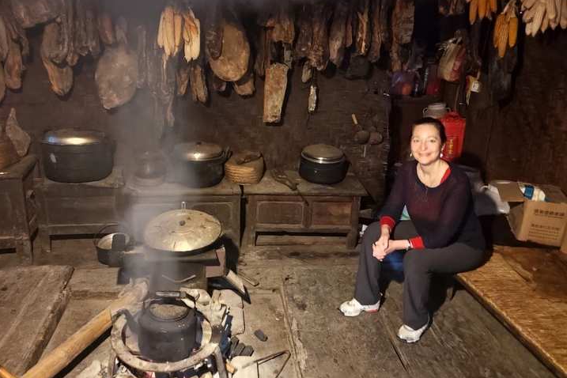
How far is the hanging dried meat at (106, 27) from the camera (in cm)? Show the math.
Edge pixels: (103, 13), (109, 45)
True span ~ 38.0 cm
Span in the image = sqrt((109 - 103)**2 + (45 - 13)**2) = 33 px
Focal length ~ 430 px
Depth = focal length * true span / span in the image = 430 * 38.0 / 33 = 495.2 cm
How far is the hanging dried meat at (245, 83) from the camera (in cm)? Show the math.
Edge pixels: (249, 71), (249, 96)
True span ~ 32.1 cm
Span in the image = 96 - 71 = 25 px
Depth = focal length * true span / span in the image = 430 * 32.1 / 25 = 552.1 cm
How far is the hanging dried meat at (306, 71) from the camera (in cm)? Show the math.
Edge pixels: (308, 61), (306, 83)
True span ~ 27.2 cm
Span in the image = sqrt((308 - 306)**2 + (83 - 61)**2) = 22 px
Depth = focal length * true span / span in the image = 430 * 27.2 / 22 = 531.6 cm
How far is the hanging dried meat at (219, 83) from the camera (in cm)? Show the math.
Edge pixels: (209, 73), (228, 86)
True span ~ 29.2 cm
Span in the image = sqrt((228 - 209)**2 + (86 - 73)**2) = 23 px
Depth = focal length * true span / span in the image = 430 * 29.2 / 23 = 545.9 cm
